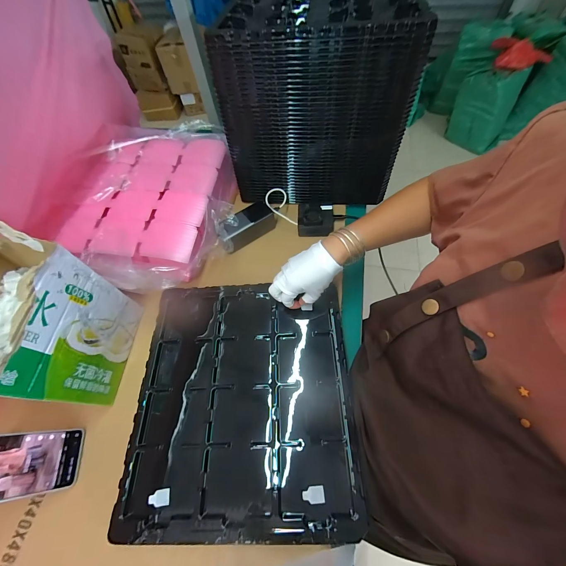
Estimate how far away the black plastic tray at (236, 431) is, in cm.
43.1
